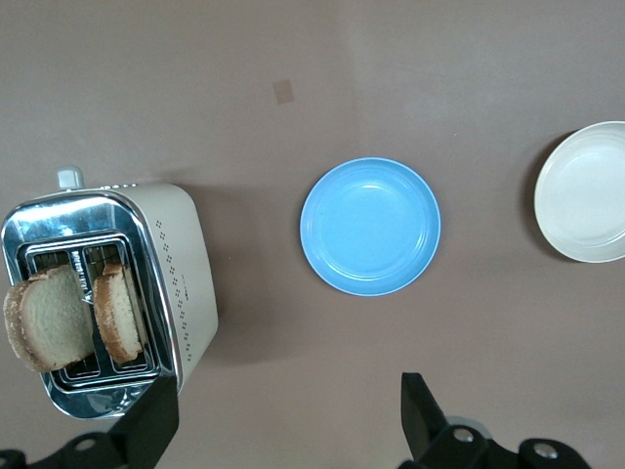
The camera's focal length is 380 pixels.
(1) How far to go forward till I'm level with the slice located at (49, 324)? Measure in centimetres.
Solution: It's 20.4 cm.
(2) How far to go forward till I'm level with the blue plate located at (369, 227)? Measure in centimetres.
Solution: It's 39.2 cm.
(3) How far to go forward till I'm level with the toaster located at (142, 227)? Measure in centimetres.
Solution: It's 21.8 cm.
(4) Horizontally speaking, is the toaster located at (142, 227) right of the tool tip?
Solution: no
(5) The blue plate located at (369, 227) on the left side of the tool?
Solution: no
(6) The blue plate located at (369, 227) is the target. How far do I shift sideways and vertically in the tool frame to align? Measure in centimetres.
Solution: Move 8.8 cm to the right and 4.5 cm up.
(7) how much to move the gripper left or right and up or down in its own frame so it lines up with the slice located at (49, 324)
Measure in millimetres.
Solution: The alignment correction needed for the slice located at (49, 324) in the gripper's own frame is 254 mm to the left and 41 mm down.
